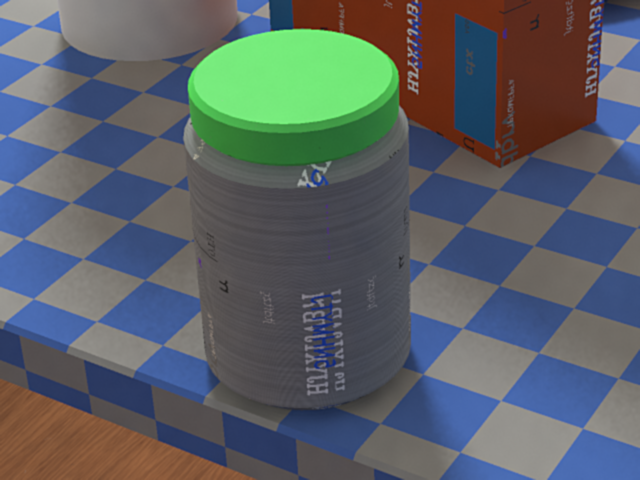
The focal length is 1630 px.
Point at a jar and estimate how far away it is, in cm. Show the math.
Position in the image: (300, 217)
Edges: (295, 30), (299, 409)
Apparent size = √((299 − 295)² + (409 − 30)²) = 379 px
Actual size ≈ 12.7 cm
Depth = focal length × actual size / apparent size = 1630 × 12.7 / 379 = 54.6 cm
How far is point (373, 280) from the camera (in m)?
0.529
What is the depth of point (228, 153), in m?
0.504
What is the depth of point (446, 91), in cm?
69.0
